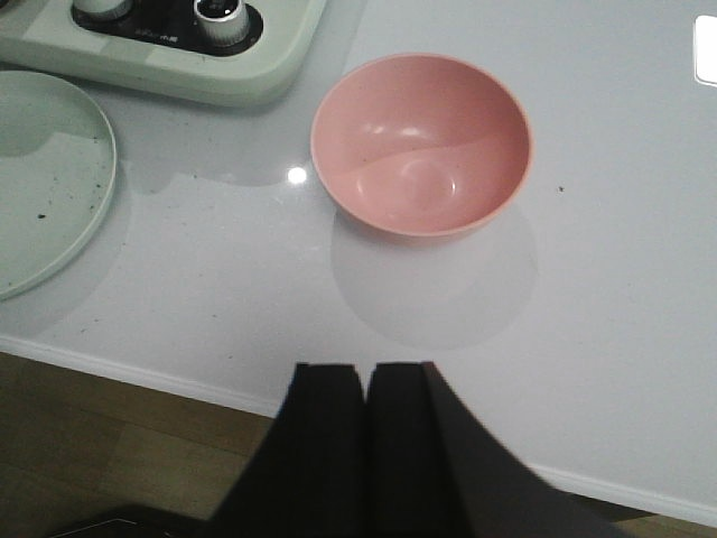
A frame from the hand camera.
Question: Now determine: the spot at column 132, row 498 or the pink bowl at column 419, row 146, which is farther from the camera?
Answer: spot at column 132, row 498

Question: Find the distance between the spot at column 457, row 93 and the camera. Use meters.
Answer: 0.367

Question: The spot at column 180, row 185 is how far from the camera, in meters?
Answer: 0.392

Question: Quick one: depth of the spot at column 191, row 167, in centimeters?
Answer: 39.8

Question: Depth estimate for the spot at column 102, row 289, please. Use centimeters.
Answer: 35.9

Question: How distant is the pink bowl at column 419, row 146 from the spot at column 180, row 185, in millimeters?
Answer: 171

